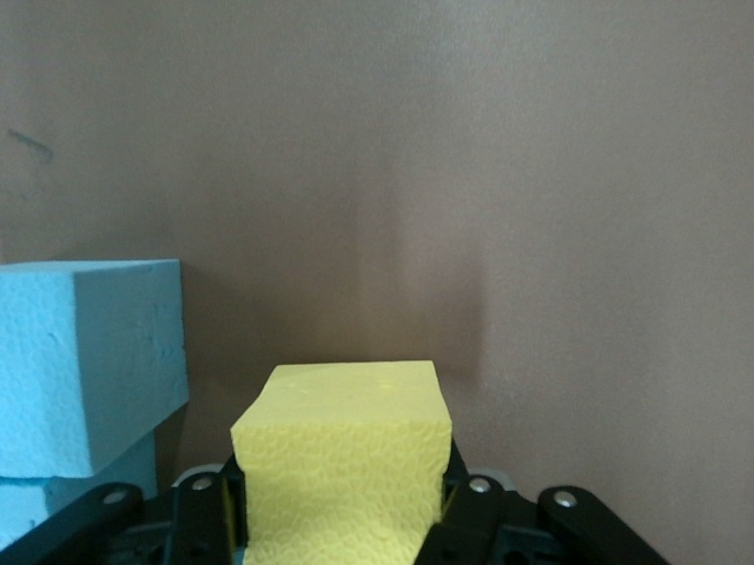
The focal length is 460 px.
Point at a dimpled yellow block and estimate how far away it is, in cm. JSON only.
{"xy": [342, 444], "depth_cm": 12.3}
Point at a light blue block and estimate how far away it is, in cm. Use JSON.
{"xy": [92, 359], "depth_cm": 13.1}
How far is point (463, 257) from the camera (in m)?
0.176
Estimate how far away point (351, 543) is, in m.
0.126
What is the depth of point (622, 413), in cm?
18.0
